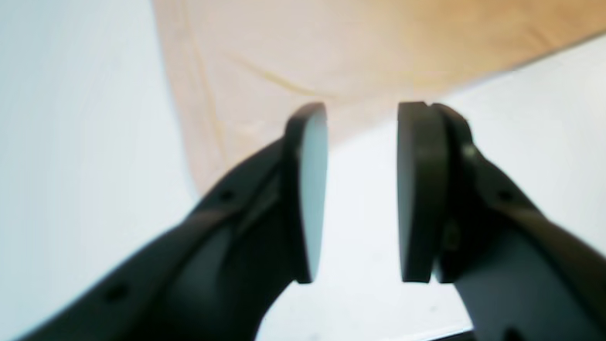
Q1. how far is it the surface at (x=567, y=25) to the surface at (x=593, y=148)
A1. The actual distance between the surface at (x=567, y=25) and the surface at (x=593, y=148) is close to 6.4 centimeters.

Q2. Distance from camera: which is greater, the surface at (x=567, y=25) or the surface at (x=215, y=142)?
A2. Comparing how far the surface at (x=567, y=25) and the surface at (x=215, y=142) are from the camera, the farther is the surface at (x=215, y=142).

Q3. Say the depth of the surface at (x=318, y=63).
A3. The surface at (x=318, y=63) lies at roughly 23.7 centimeters from the camera.

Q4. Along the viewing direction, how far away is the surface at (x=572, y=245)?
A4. The surface at (x=572, y=245) sits 6.3 centimeters from the camera.

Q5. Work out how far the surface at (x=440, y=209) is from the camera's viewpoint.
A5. Along the camera's viewing axis, the surface at (x=440, y=209) is 8.6 centimeters out.

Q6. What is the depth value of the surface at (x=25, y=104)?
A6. From the lens, the surface at (x=25, y=104) is about 31.2 centimeters away.

